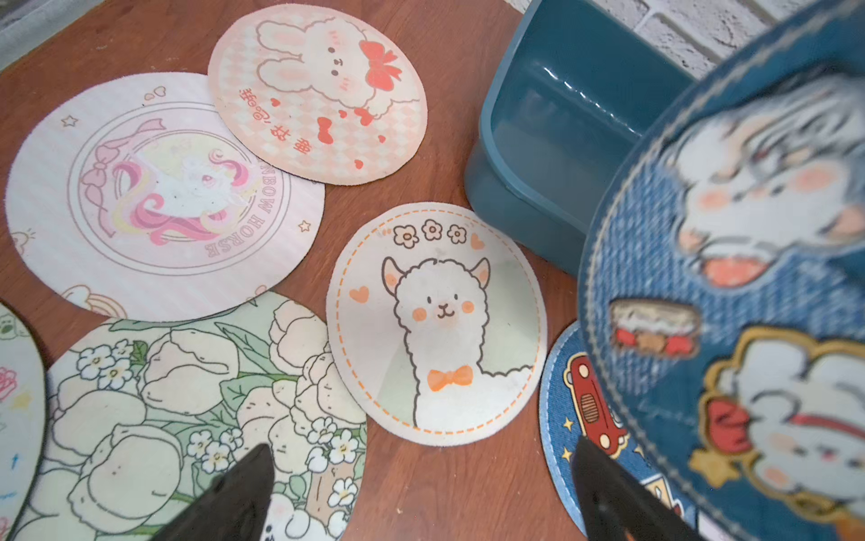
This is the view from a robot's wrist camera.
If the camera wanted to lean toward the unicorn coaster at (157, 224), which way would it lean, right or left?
left
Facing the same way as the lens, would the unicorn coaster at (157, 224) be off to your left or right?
left
